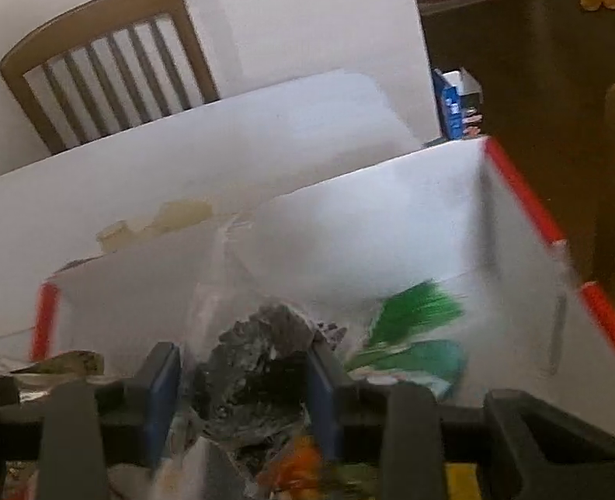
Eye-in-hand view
Guess how far the spot at <612, 8> is from the lens. [meters] Answer in JSON. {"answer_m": 2.068}
In terms of distance from the camera, does the spot at <170, 294> exceed the spot at <418, 19>? Answer in JSON. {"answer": false}
Could you estimate how far the spot at <451, 303> is from the camera? [meters] Answer in JSON. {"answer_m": 0.369}
